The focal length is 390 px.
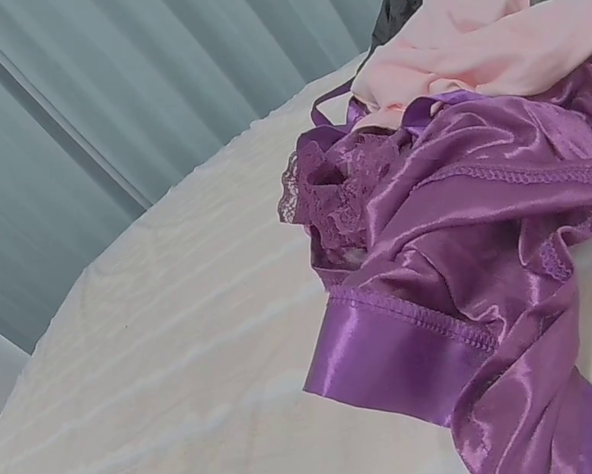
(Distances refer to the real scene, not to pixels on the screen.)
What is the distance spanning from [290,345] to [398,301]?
11.8cm

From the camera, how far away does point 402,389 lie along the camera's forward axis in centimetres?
12.5

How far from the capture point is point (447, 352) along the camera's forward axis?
13.1 cm

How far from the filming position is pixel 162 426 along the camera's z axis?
0.26 meters

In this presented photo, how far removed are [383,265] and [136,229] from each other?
115.6 centimetres

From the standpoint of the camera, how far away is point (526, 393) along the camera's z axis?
3.88 inches

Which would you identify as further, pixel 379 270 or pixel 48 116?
pixel 48 116

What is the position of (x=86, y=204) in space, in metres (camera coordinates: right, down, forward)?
(-0.907, -0.178, 1.699)

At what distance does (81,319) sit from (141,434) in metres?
0.64

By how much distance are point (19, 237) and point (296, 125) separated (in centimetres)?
172.9

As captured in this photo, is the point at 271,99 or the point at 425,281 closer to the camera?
the point at 425,281

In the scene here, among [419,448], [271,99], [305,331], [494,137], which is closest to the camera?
[419,448]

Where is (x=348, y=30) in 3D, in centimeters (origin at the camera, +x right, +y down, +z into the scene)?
(14.9, -67.8, 127.4)

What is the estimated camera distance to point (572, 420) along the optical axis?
0.09 m

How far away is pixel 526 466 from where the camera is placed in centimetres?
8.7

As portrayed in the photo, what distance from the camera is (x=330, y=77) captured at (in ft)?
3.06

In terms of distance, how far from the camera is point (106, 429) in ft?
1.08

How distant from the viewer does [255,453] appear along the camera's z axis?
0.18m

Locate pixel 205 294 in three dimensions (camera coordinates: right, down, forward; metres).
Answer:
(-0.089, 0.054, 0.390)

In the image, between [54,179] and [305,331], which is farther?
[54,179]

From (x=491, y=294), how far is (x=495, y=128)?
72 mm

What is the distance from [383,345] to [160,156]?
62.48 inches

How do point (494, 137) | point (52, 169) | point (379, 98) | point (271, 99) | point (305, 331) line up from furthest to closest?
point (52, 169), point (271, 99), point (379, 98), point (305, 331), point (494, 137)
